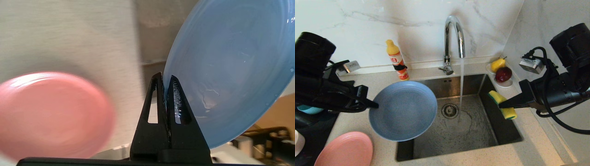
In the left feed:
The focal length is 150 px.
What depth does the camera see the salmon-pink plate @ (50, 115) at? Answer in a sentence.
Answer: The picture puts the salmon-pink plate @ (50, 115) at a depth of 27.4 centimetres.
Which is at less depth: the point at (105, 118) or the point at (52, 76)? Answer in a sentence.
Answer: Comparing the point at (105, 118) with the point at (52, 76), the nearer to the camera is the point at (52, 76).
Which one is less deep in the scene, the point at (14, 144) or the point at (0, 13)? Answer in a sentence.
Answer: Looking at the point at (14, 144) and the point at (0, 13), what sits nearer the lens is the point at (0, 13).
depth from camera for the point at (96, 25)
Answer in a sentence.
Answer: In this image, the depth of the point at (96, 25) is roughly 25.5 centimetres.
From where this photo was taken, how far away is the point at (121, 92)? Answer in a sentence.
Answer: From the viewpoint of this photo, the point at (121, 92) is 31.5 centimetres away.
